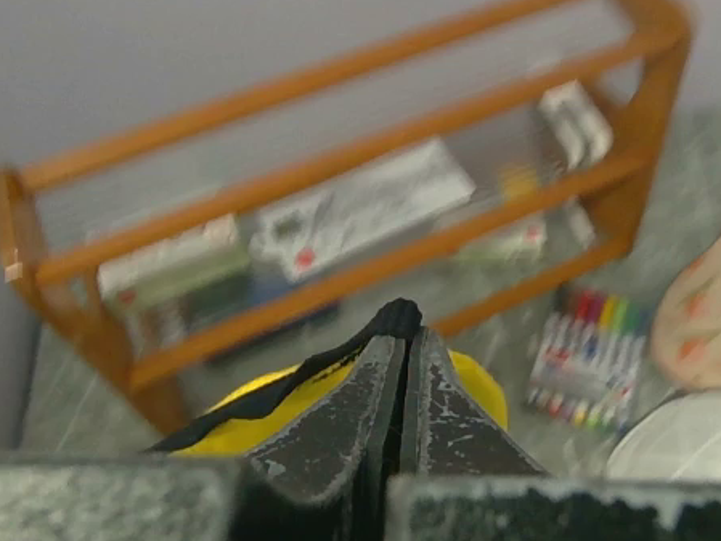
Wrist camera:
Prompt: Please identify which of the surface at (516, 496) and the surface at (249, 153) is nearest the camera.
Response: the surface at (516, 496)

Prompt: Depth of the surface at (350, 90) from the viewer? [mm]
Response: 755 mm

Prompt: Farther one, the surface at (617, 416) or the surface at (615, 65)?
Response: the surface at (617, 416)

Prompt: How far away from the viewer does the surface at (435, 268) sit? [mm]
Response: 753 mm

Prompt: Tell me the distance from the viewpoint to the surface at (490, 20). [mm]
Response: 528 mm

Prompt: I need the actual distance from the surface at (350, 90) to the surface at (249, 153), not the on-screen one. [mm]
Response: 140 mm

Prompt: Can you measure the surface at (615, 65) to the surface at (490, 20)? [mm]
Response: 104 mm

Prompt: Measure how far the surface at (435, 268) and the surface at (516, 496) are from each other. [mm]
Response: 724 mm

